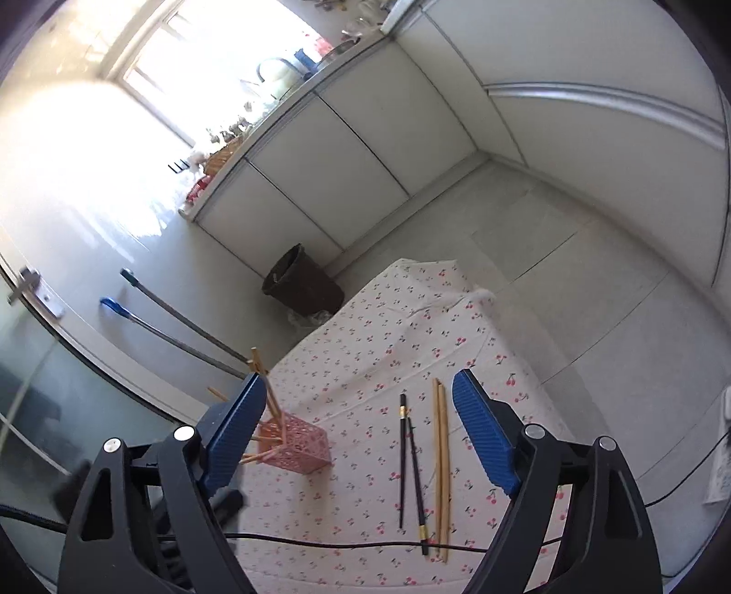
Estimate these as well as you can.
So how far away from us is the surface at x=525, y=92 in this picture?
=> 45.4 centimetres
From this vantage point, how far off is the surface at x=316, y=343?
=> 65.4 centimetres
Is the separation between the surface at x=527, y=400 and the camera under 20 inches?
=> yes
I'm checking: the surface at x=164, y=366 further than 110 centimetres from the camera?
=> no
